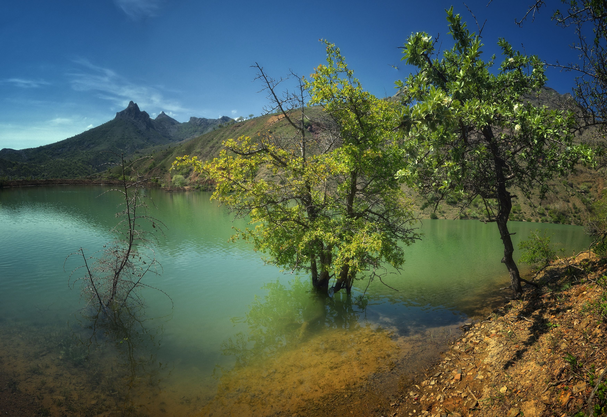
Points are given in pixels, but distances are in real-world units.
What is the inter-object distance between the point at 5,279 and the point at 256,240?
44.5 feet

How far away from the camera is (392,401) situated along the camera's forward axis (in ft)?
22.7

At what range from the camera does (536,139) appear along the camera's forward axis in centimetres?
641

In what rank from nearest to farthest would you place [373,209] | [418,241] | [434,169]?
[434,169], [373,209], [418,241]

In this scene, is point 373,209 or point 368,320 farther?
point 373,209

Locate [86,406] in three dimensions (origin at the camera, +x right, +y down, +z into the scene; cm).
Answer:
(-534, 485, 730)

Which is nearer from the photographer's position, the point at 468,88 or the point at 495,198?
the point at 468,88

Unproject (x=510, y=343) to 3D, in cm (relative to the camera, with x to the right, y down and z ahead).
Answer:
(507, 330, 728)

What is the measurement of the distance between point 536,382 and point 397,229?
726 centimetres

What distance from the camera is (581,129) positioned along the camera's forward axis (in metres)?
9.80

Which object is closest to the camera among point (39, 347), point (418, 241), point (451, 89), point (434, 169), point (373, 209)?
point (451, 89)

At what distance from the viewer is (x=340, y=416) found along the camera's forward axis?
666cm

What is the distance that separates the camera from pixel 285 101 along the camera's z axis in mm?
12086

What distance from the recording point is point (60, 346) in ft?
32.2

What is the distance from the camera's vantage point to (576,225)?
46281 millimetres

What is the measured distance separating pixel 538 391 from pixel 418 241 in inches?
1007

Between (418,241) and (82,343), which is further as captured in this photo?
(418,241)

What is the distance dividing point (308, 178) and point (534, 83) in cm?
758

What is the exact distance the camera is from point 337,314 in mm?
12797

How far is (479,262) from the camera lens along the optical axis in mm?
21391

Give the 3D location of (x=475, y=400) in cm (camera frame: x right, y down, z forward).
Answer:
(339, 379, 588)

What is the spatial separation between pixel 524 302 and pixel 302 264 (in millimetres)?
8638

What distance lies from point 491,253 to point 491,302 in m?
13.4
